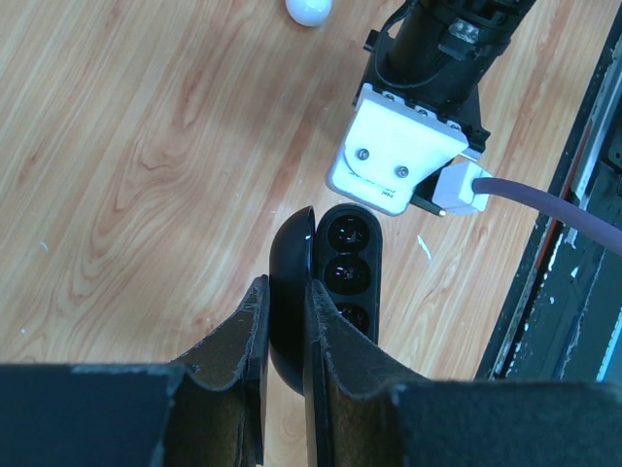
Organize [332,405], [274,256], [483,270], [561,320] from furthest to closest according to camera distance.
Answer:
[561,320]
[483,270]
[274,256]
[332,405]

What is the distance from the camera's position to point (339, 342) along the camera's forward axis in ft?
0.297

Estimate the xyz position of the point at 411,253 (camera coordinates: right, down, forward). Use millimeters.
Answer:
(95, 19, 406)

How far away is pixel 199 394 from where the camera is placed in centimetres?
3.9

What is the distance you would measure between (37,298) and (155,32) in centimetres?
22.3

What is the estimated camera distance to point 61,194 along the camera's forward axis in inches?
12.01

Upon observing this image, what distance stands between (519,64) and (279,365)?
43.9cm

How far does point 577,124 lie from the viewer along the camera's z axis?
475 millimetres

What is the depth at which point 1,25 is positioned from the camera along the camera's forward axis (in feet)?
0.950

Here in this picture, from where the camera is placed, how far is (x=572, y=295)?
472mm

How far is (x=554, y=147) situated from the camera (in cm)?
46.2

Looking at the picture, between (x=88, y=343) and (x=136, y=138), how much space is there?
0.163m

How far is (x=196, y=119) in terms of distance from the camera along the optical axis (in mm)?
337

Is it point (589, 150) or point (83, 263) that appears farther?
point (589, 150)

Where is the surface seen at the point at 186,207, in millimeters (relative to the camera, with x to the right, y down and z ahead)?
(-101, -21, 335)

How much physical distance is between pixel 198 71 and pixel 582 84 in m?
0.414

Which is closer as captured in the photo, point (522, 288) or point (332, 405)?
point (332, 405)

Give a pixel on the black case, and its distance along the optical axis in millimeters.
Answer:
(350, 260), 149 millimeters
